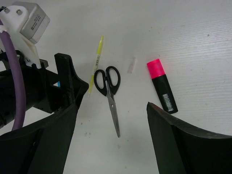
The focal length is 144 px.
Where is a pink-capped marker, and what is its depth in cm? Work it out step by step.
Position in the image: (162, 85)
Edges: (152, 60), (172, 113)
Apparent span = √((172 − 152)² + (113 − 60)²) = 57 px
True span ≈ 10.5 cm
Distance = focal length × true span ÷ apparent span = 144 × 10.5 ÷ 57 = 26.5 cm
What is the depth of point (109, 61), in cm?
32.3
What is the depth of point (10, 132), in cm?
7.8
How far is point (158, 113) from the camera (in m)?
0.11
